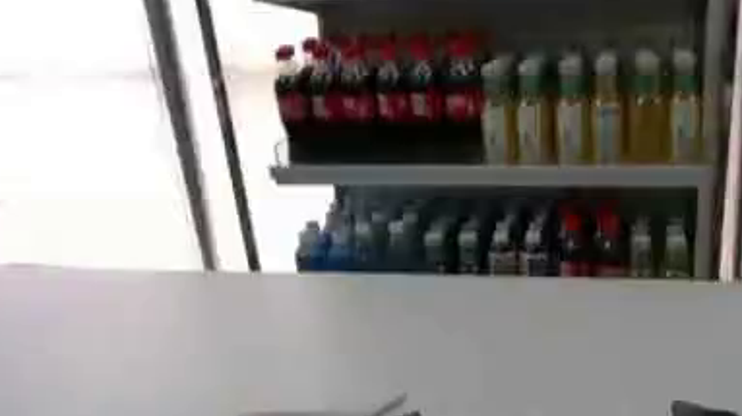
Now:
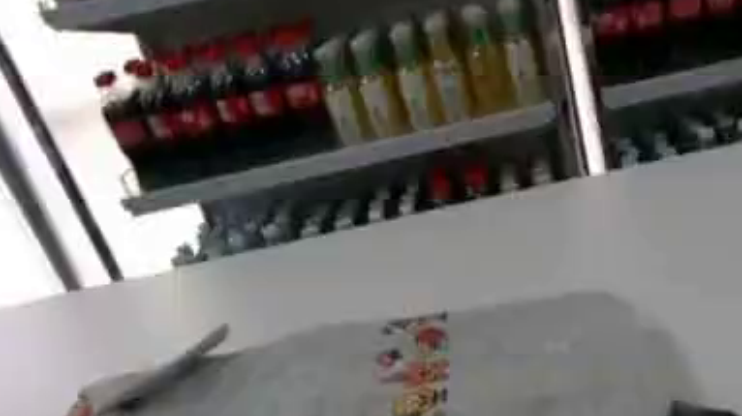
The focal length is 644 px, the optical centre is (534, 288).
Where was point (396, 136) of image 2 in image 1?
[540, 164]
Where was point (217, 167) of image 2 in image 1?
[363, 156]
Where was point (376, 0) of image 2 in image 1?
[550, 27]
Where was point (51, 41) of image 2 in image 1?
[244, 5]
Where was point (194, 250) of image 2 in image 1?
[321, 227]
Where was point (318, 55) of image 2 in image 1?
[485, 70]
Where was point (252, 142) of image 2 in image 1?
[402, 139]
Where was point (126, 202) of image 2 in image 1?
[274, 170]
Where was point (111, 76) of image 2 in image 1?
[290, 50]
